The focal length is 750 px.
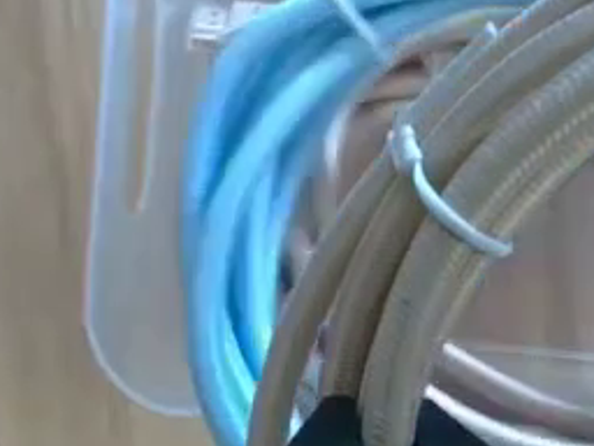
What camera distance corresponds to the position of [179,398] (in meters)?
0.242

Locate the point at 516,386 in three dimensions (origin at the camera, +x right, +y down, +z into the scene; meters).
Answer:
(0.043, 0.032, 0.142)

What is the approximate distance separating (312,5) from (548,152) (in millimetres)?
70

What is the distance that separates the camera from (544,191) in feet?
0.298

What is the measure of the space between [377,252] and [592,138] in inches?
1.16

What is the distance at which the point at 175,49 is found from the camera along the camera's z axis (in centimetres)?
24.5

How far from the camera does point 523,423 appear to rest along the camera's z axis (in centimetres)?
14.1

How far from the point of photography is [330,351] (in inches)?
3.97

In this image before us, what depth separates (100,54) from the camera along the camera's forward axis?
0.245 meters

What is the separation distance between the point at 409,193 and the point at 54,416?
7.39 inches

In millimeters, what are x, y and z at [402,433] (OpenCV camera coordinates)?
(13, 26, 90)

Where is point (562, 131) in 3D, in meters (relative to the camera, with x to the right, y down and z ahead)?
(0.031, -0.011, 0.089)

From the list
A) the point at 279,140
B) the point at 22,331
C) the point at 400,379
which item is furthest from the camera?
the point at 22,331

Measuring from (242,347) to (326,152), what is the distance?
4.2 cm

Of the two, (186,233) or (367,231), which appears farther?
(186,233)

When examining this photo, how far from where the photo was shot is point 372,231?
0.324 feet

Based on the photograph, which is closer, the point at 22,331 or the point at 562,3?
the point at 562,3

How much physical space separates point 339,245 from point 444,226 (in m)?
0.017

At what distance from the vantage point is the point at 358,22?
0.145 m

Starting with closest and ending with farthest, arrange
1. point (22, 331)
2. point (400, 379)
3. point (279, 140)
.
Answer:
1. point (400, 379)
2. point (279, 140)
3. point (22, 331)

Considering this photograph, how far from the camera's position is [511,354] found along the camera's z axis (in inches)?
9.42

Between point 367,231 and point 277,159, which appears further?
point 277,159
